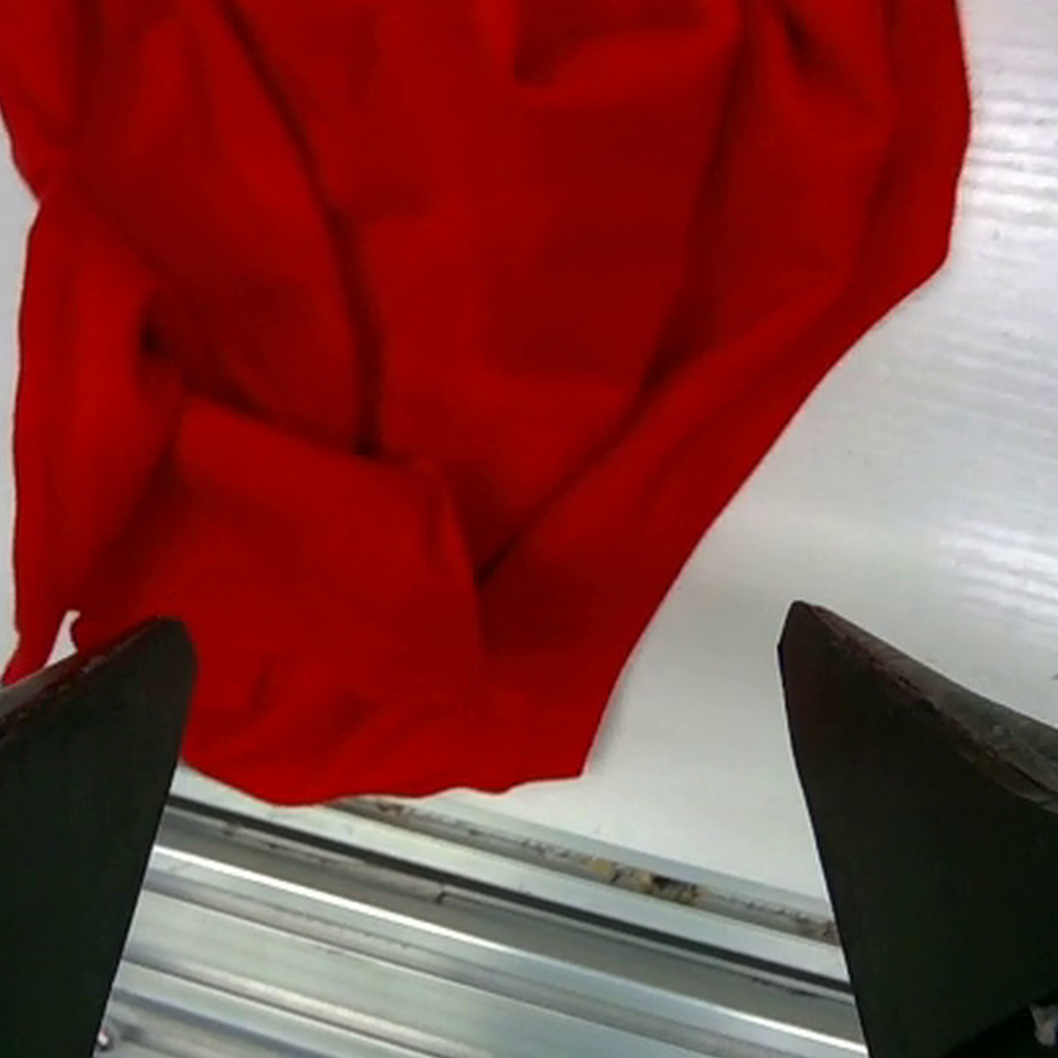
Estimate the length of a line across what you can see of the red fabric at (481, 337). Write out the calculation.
Actual size ≈ 20.7 cm
Edges: (22, 337), (856, 337)
Apparent size = 856 - 22 = 834 px
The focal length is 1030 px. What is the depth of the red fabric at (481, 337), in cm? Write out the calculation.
Distance = focal length · actual size / apparent size = 1030 · 20.7 / 834 = 25.6 cm
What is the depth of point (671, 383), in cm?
24.0
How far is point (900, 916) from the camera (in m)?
0.104
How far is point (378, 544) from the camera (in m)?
0.257
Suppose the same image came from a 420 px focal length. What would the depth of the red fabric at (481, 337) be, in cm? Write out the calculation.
Distance = focal length · actual size / apparent size = 420 · 20.7 / 834 = 10.4 cm
